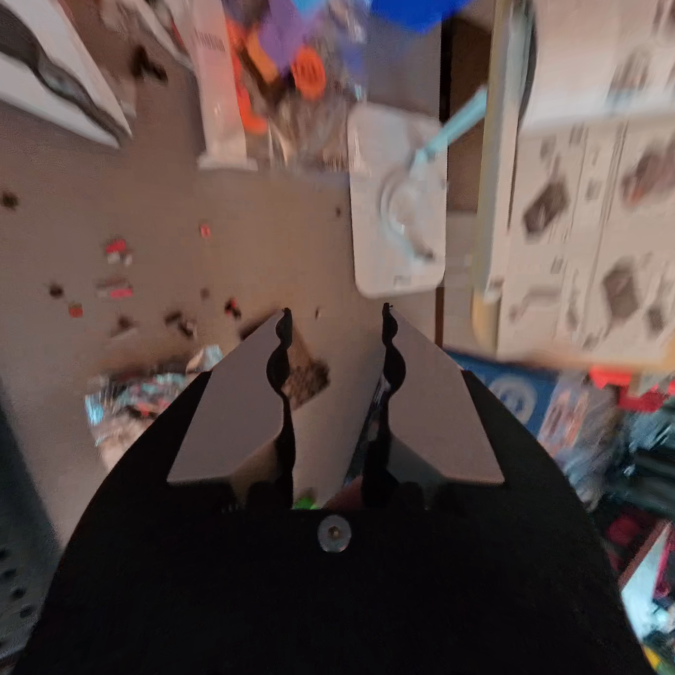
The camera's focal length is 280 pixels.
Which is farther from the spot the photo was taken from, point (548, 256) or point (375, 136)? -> point (375, 136)
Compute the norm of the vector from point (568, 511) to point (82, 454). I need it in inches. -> 14.1 inches
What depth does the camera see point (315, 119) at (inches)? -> 11.4 inches
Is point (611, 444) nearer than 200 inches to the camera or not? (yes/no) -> yes
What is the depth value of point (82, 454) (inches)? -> 10.4 inches
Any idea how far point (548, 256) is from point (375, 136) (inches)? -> 9.8 inches
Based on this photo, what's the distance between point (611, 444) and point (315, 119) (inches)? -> 180.7 inches
